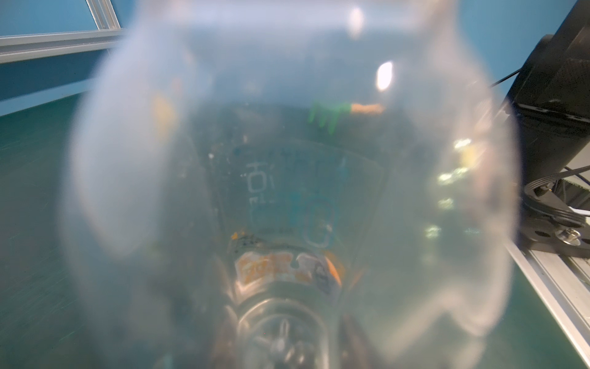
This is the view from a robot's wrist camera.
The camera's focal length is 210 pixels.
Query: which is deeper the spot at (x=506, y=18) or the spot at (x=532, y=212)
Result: The more distant is the spot at (x=506, y=18).
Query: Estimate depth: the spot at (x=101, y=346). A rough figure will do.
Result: About 11cm from the camera.
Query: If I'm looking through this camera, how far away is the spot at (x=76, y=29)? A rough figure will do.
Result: The depth is 43cm.
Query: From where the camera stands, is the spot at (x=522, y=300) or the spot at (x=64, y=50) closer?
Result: I'd say the spot at (x=522, y=300).
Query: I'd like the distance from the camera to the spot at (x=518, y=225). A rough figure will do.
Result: About 20cm from the camera.
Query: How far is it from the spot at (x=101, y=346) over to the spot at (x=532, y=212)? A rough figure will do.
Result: The distance is about 34cm.
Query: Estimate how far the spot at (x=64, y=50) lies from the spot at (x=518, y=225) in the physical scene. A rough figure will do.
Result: About 72cm apart.
